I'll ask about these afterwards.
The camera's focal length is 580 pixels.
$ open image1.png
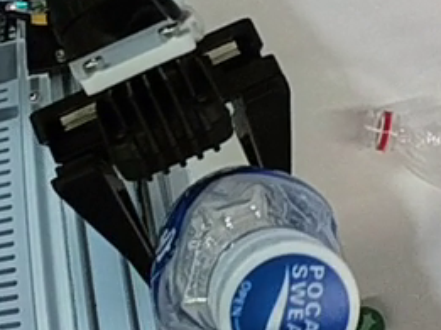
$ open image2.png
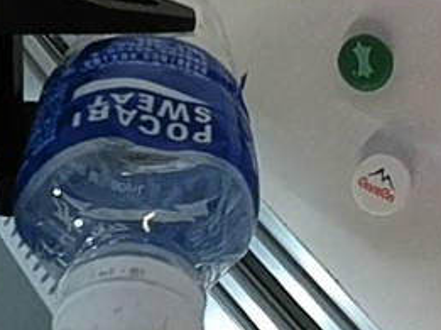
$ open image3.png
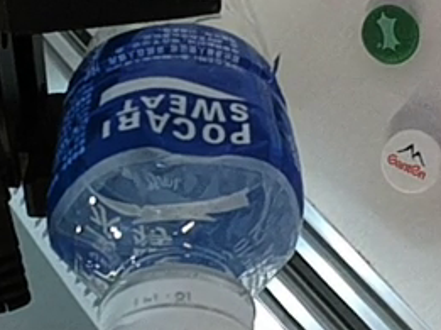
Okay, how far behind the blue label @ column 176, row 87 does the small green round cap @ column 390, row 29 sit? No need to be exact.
The gap is 15 cm.

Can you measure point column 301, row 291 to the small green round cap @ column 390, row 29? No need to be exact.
Estimated: 15 cm.

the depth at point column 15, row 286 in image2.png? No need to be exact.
Around 41 cm.

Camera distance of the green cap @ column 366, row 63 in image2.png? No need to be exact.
Roughly 30 cm.

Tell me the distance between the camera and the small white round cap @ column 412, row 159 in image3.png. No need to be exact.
Estimated at 28 cm.

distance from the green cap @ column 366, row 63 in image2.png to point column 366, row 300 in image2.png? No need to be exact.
13 cm or so.

